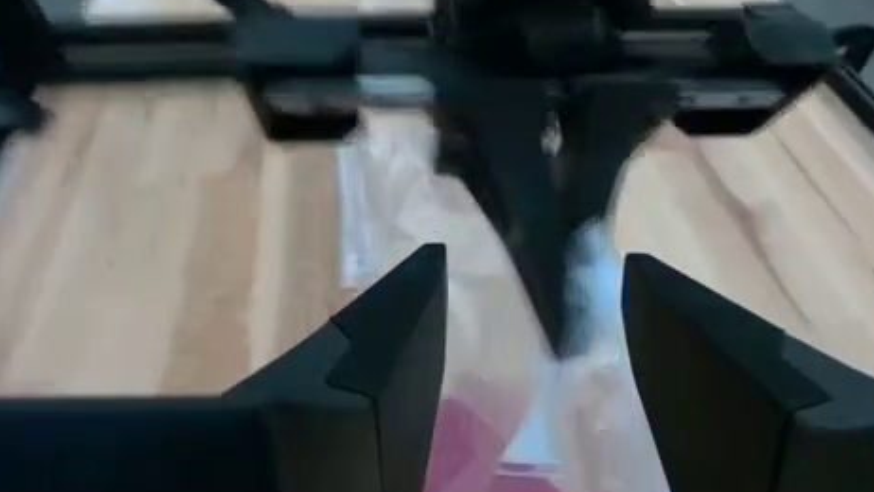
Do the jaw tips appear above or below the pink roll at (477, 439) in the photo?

The jaw tips appear above the pink roll at (477, 439) in the photo.

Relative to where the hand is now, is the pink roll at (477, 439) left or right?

Pretty sure it's left.

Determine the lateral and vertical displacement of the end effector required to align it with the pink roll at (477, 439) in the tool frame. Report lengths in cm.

Move the gripper 1.3 centimeters left and 20.1 centimeters down.

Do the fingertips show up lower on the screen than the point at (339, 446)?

No.

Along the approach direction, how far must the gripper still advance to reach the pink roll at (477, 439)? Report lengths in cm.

Approximately 16.5 centimeters.

